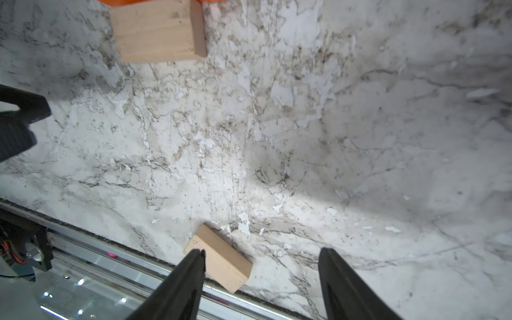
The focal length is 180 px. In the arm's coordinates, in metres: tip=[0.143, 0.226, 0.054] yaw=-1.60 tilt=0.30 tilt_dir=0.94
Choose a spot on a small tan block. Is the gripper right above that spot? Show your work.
Small tan block: at (228, 267)
Going straight down, the gripper lands at: (274, 209)
Offset right in the image ≈ -0.036 m
Offset up in the image ≈ -0.051 m
Image right, in the arm's axes = (cos(yaw), sin(yaw)) = (cos(-1.60), sin(-1.60)) = (-0.029, -1.000)
Image up, in the arm's axes = (-sin(yaw), cos(yaw)) = (1.000, -0.029)
Move = offset right × image right + offset up × image up = -0.036 × (-0.029, -1.000) + (-0.051) × (1.000, -0.029) = (-0.050, 0.037) m
New position = tip + move = (0.143, 0.226) + (-0.050, 0.037) = (0.093, 0.263) m
Distance to move = √((-0.050)² + 0.037²) = 0.062 m
Lined up (within 0.02 m)? 0.062 ≥ 0.02, so no
